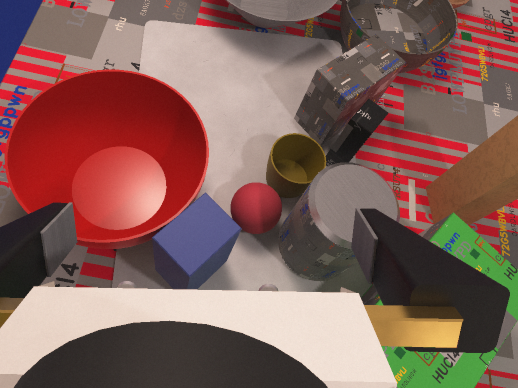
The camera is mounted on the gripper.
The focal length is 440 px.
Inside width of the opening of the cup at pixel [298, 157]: 5 centimeters
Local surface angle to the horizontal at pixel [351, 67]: 0 degrees
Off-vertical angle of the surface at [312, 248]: 0 degrees
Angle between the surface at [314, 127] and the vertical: 0 degrees
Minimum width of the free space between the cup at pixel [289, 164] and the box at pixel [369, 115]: 2 centimeters
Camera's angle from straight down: 26 degrees
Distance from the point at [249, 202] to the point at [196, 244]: 9 centimeters
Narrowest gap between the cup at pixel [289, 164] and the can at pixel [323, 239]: 1 centimeter
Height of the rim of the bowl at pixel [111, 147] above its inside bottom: 8 centimeters
